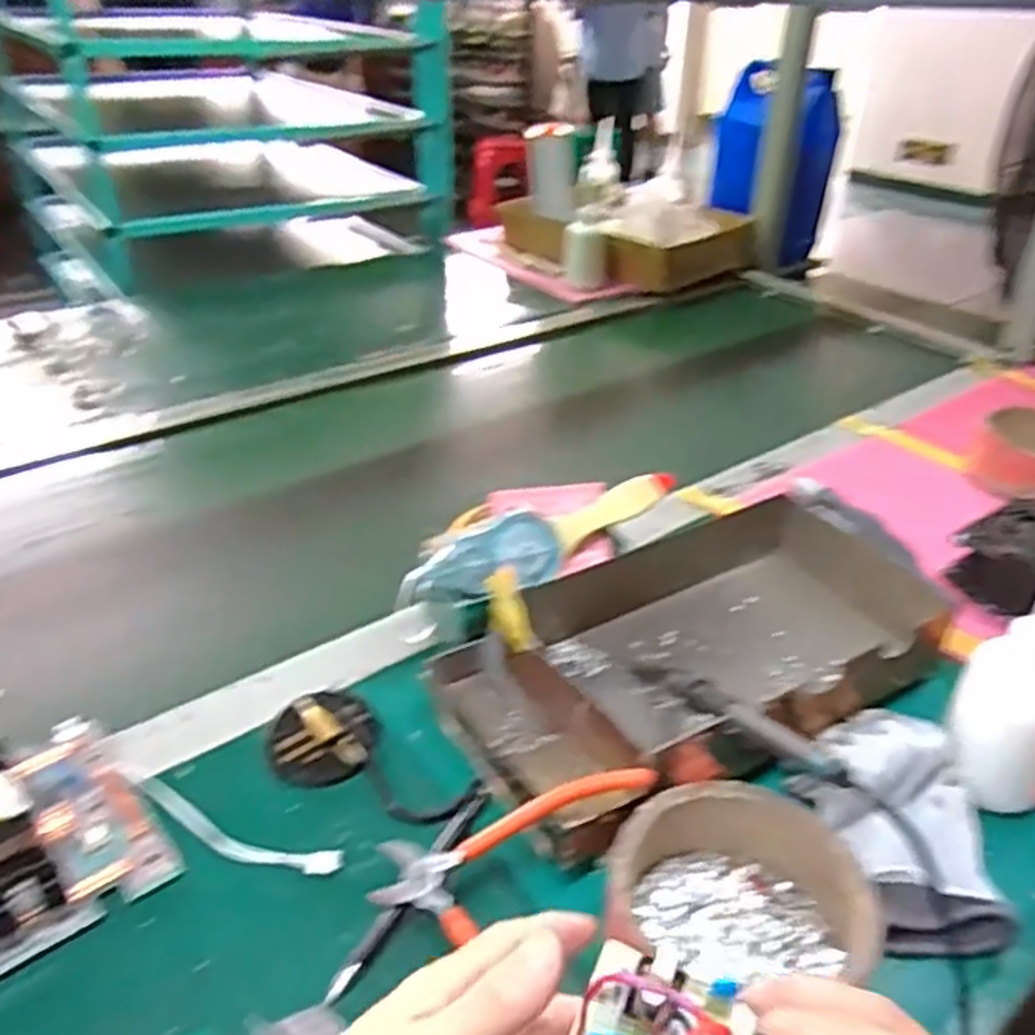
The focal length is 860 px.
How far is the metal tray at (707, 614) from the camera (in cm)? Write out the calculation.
Edge pixels: (475, 773), (883, 548)
Actual span ≈ 32.0 cm
Apparent span = √((883 - 475)² + (773 - 548)²) = 466 px
Depth = focal length · actual span / apparent span = 860 · 32.0 / 466 = 59.1 cm
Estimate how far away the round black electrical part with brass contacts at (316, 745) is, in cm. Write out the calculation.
Edge pixels: (266, 738), (379, 738)
Actual span ≈ 7.0 cm
Apparent span = 379 - 266 = 113 px
Depth = focal length · actual span / apparent span = 860 · 7.0 / 113 = 53.3 cm
